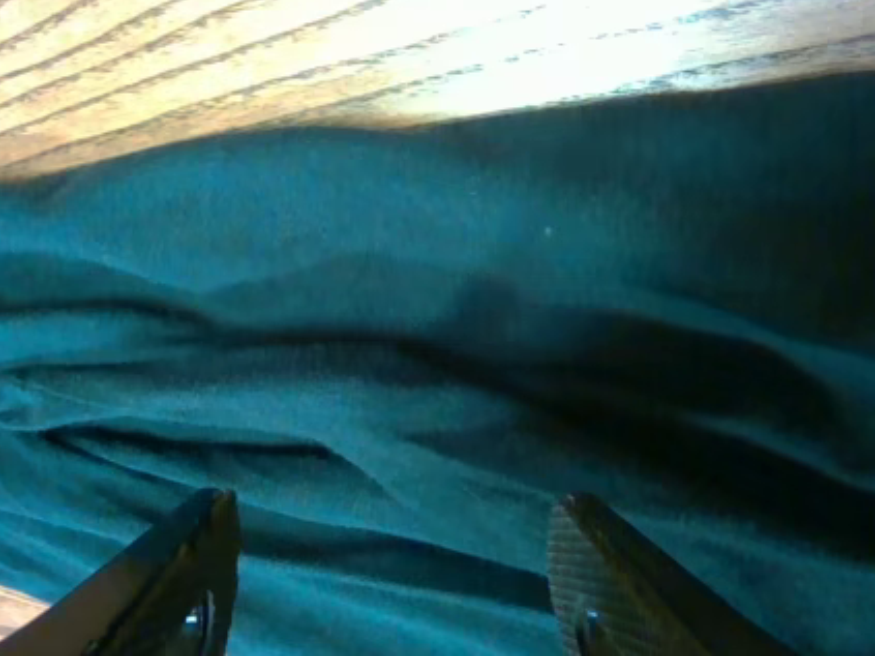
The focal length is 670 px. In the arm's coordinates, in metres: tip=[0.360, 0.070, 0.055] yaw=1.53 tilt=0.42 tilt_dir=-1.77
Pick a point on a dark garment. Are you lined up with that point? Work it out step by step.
Dark garment: at (683, 305)
Going straight down, the gripper lands at: (503, 351)
Offset right in the image ≈ 0.033 m
Offset up in the image ≈ 0.017 m
Image right, in the arm's axes = (cos(yaw), sin(yaw)) = (cos(1.53), sin(1.53)) = (0.041, 0.999)
Image up, in the arm's axes = (-sin(yaw), cos(yaw)) = (-0.999, 0.041)
Move = offset right × image right + offset up × image up = 0.033 × (0.041, 0.999) + 0.017 × (-0.999, 0.041) = (-0.016, 0.034) m
New position = tip + move = (0.360, 0.070) + (-0.016, 0.034) = (0.344, 0.104) m
Distance to move = √((-0.016)² + 0.034²) = 0.038 m
Lined up (within 0.02 m)? 0.038 ≥ 0.02, so no
